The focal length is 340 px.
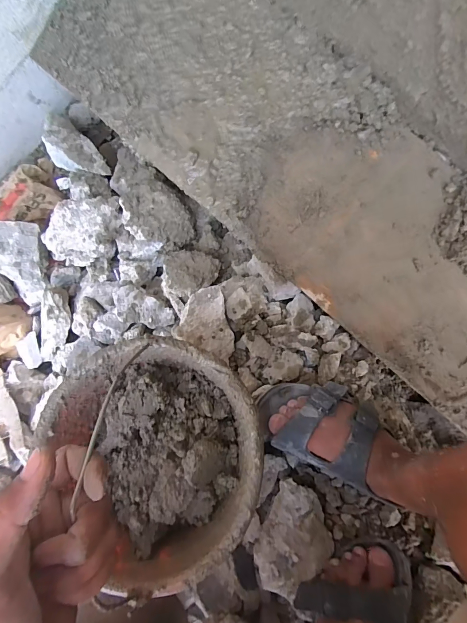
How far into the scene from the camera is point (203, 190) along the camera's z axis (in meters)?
0.563

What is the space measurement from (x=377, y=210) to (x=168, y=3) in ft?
1.667

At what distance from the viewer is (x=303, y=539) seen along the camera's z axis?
0.440 metres

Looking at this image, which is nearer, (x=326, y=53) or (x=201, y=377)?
(x=201, y=377)

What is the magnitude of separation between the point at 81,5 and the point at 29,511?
807mm

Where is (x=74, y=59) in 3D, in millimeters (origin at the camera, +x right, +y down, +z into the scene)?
(-286, -453, 612)

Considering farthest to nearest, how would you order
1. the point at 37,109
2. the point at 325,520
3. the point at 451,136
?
the point at 37,109 → the point at 451,136 → the point at 325,520

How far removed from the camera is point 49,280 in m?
0.735

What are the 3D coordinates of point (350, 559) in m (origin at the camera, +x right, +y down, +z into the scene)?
(0.149, 0.317, 0.434)

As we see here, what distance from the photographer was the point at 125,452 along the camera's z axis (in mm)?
389

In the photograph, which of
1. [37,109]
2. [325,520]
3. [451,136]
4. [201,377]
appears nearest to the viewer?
[201,377]

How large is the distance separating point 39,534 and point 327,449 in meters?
0.327

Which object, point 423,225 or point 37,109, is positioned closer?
point 423,225

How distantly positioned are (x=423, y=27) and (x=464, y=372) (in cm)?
47.9

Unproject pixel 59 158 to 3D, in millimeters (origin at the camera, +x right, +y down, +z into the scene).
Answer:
(-379, -334, 742)

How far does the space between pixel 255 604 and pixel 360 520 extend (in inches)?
7.43

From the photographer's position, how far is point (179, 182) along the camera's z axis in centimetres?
57.5

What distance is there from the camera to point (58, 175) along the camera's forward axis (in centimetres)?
82.5

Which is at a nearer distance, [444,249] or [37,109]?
[444,249]

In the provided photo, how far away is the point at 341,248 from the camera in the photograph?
0.556 meters

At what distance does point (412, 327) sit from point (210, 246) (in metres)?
0.368

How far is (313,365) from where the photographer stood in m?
0.566

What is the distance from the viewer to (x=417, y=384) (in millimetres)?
530
